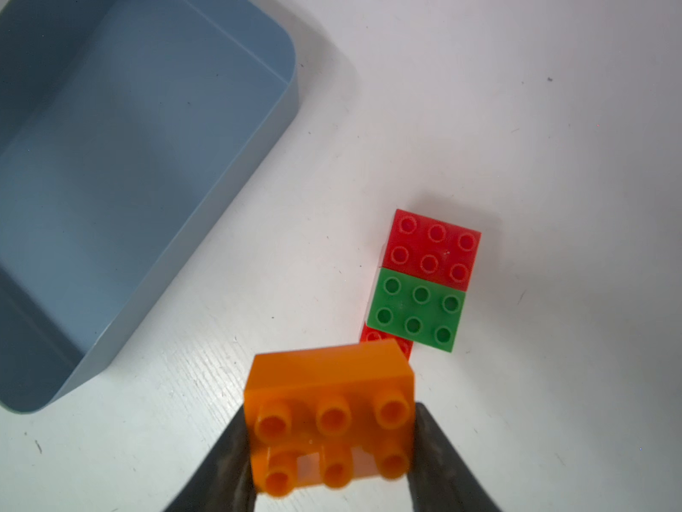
Does point <330, 318> or the red brick located at <433, 246> sit farther from the camera? The more distant is point <330, 318>.
does the green brick located at <417, 307> sit further than 0.07 meters away from the lens Yes.
Along the viewing direction, how far away is the orange six-stud lego brick located at <328, 399> (m)? Its depth is about 0.07 meters.
How far is point <29, 297> from where the picture was taken (m)? Depth: 0.21 meters.
I'd like the distance from the camera to point <55, 414>. In m, please. That's 0.20 meters.
The red brick located at <433, 246> to the orange six-stud lego brick located at <328, 399>, how far (m)? Estimated: 0.12 meters.
